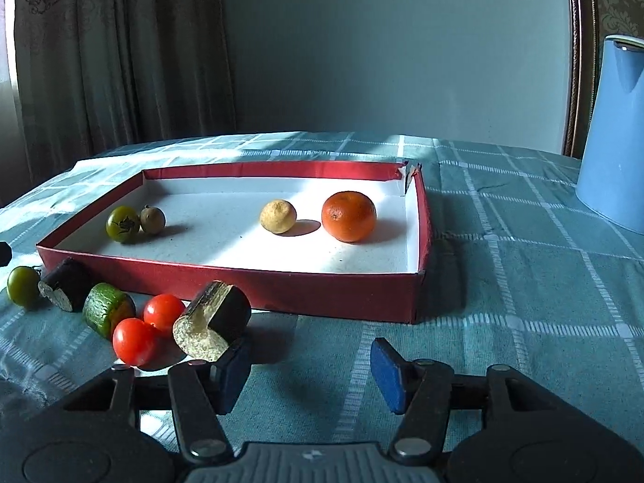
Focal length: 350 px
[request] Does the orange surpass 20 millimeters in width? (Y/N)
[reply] Y.
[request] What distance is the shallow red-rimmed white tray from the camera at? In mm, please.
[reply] 355
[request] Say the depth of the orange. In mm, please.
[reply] 260
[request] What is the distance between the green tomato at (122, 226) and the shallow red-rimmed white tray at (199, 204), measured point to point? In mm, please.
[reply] 95
